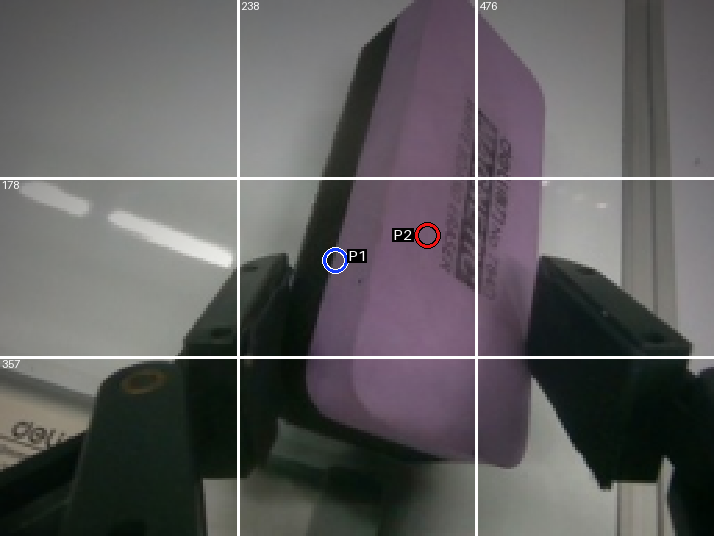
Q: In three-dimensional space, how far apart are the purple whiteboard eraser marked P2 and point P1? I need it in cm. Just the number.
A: 1.7
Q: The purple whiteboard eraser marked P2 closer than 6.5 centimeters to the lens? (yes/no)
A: No.
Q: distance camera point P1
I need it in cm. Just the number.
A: 8.4
